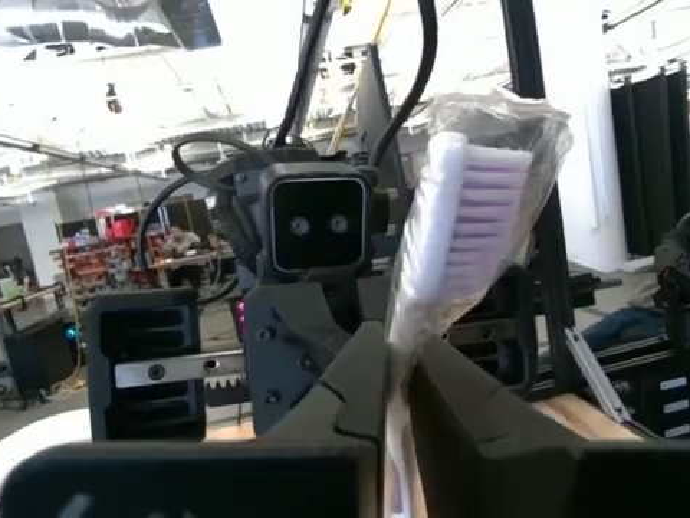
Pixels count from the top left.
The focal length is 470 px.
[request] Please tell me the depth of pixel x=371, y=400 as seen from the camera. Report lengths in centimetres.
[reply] 6.9 cm
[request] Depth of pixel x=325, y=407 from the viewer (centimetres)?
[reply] 6.7 cm
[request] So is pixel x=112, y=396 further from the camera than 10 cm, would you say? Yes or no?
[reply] yes
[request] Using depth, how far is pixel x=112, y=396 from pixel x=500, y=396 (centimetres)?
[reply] 15.3 cm
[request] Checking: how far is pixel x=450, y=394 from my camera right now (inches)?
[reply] 2.9 in
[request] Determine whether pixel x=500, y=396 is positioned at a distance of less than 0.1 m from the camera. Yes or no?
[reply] yes
